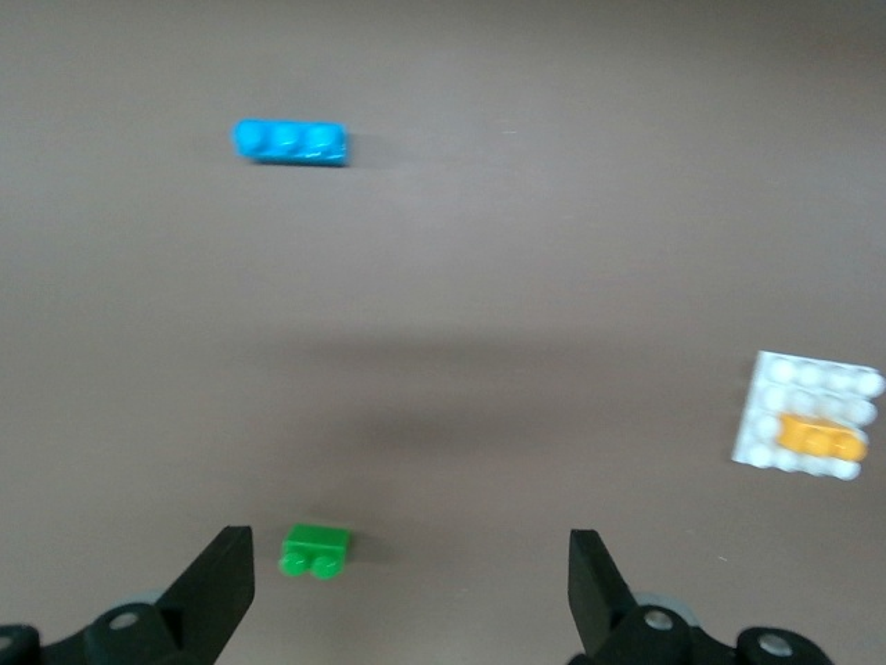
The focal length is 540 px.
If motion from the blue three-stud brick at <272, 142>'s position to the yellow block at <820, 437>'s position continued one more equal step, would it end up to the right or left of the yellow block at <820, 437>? Right
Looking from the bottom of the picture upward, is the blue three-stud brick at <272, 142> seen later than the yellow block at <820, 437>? Yes
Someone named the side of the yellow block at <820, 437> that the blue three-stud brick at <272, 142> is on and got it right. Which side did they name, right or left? Left
